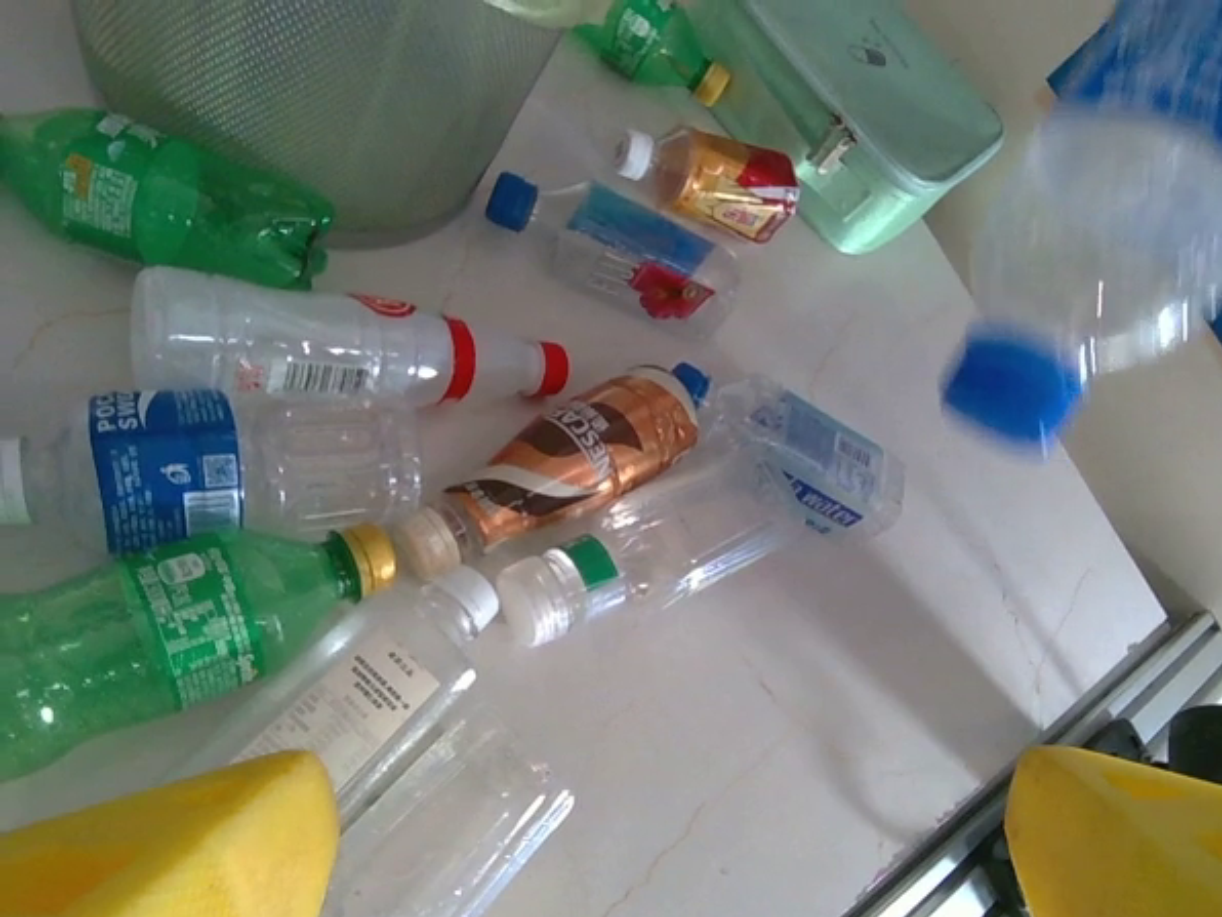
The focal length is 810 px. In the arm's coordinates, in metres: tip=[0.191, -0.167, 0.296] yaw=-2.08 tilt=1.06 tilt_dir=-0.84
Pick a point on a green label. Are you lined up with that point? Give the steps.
Green label: pixel (197, 614)
Spot straight below the gripper: (311, 905)
Gap right in the image ≈ -0.062 m
Gap up in the image ≈ 0.087 m
Image right, in the arm's axes = (cos(yaw), sin(yaw)) = (cos(-2.08), sin(-2.08)) = (-0.487, -0.873)
Image up, in the arm's axes = (-sin(yaw), cos(yaw)) = (0.873, -0.487)
Move = gap right × image right + gap up × image up = -0.062 × (-0.487, -0.873) + 0.087 × (0.873, -0.487) = (0.106, 0.012) m
Target = tip + move = (0.191, -0.167) + (0.106, 0.012) = (0.297, -0.155) m
Length of the move = √(0.106² + 0.012²) = 0.107 m
Lined up (within 0.02 m)? 0.107 ≥ 0.02, so no
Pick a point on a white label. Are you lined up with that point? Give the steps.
White label: pixel (343, 719)
Spot straight below the gripper: (311, 905)
Gap right in the image ≈ -0.008 m (as if seen from straight overhead; perspective puts the point's pixel right of the landing spot)
Gap up in the image ≈ 0.057 m
Image right, in the arm's axes = (cos(yaw), sin(yaw)) = (cos(-2.08), sin(-2.08)) = (-0.487, -0.873)
Image up, in the arm's axes = (-sin(yaw), cos(yaw)) = (0.873, -0.487)
Move = gap right × image right + gap up × image up = -0.008 × (-0.487, -0.873) + 0.057 × (0.873, -0.487) = (0.054, -0.021) m
Target = tip + move = (0.191, -0.167) + (0.054, -0.021) = (0.245, -0.188) m
Length of the move = √(0.054² + (-0.021)²) = 0.058 m
Lined up (within 0.02 m)? 0.058 ≥ 0.02, so no
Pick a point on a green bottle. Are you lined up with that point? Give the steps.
Green bottle: pixel (115, 185)
Spot straight below the gripper: (311, 905)
Gap right in the image ≈ -0.138 m
Gap up in the image ≈ 0.265 m
Image right, in the arm's axes = (cos(yaw), sin(yaw)) = (cos(-2.08), sin(-2.08)) = (-0.487, -0.873)
Image up, in the arm's axes = (-sin(yaw), cos(yaw)) = (0.873, -0.487)
Move = gap right × image right + gap up × image up = -0.138 × (-0.487, -0.873) + 0.265 × (0.873, -0.487) = (0.299, -0.009) m
Target = tip + move = (0.191, -0.167) + (0.299, -0.009) = (0.490, -0.176) m
Length of the move = √(0.299² + (-0.009)²) = 0.299 m
Lined up (within 0.02 m)? 0.299 ≥ 0.02, so no
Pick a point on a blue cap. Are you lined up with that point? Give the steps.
Blue cap: pixel (513, 200)
Spot straight below the gripper: (311, 905)
Gap right in the image ≈ 0.035 m
Gap up in the image ≈ 0.368 m
Image right, in the arm's axes = (cos(yaw), sin(yaw)) = (cos(-2.08), sin(-2.08)) = (-0.487, -0.873)
Image up, in the arm's axes = (-sin(yaw), cos(yaw)) = (0.873, -0.487)
Move = gap right × image right + gap up × image up = 0.035 × (-0.487, -0.873) + 0.368 × (0.873, -0.487) = (0.304, -0.210) m
Target = tip + move = (0.191, -0.167) + (0.304, -0.210) = (0.495, -0.377) m
Length of the move = √(0.304² + (-0.210)²) = 0.369 m
Lined up (within 0.02 m)? 0.369 ≥ 0.02, so no
